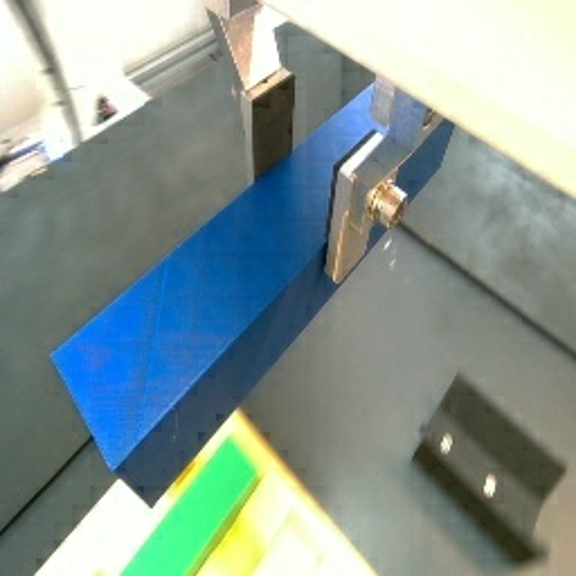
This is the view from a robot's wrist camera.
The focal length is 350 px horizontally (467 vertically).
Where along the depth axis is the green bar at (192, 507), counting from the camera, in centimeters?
Depth: 28.9 centimeters.

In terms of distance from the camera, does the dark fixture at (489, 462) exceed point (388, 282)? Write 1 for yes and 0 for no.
0

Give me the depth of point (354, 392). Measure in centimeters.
Looks like 42.7 centimeters.

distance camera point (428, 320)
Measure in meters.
Around 0.478 meters.

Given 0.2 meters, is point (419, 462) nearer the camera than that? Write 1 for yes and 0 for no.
0

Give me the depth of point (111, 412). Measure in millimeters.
The depth is 110 millimeters.

